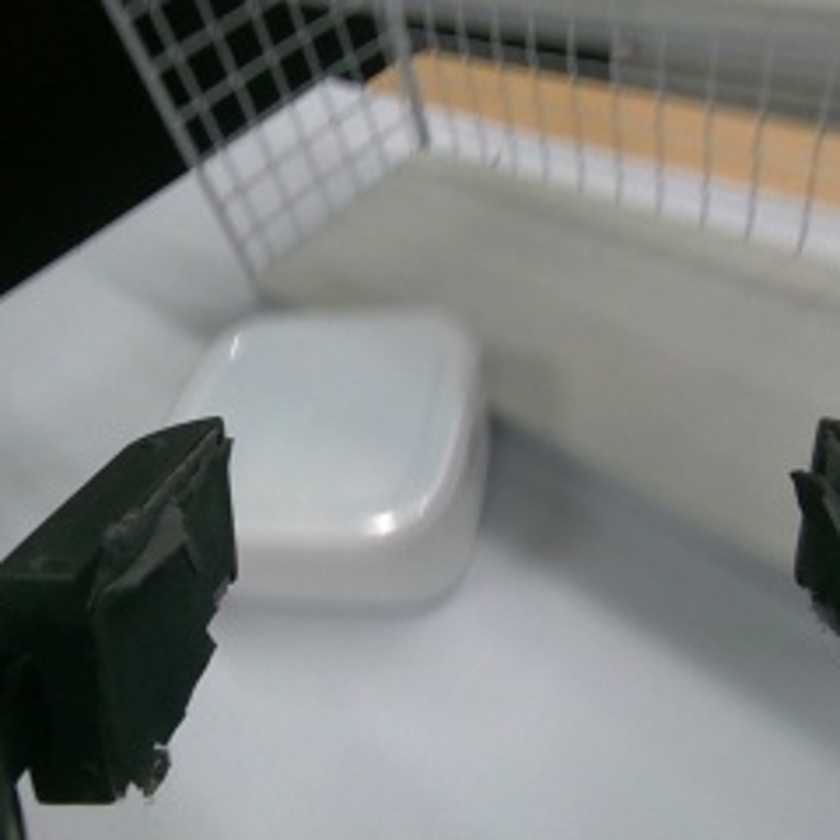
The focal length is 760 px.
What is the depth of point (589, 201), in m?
0.425
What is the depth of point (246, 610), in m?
0.317
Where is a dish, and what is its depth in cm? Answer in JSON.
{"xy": [344, 449], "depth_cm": 27.8}
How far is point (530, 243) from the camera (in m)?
0.411
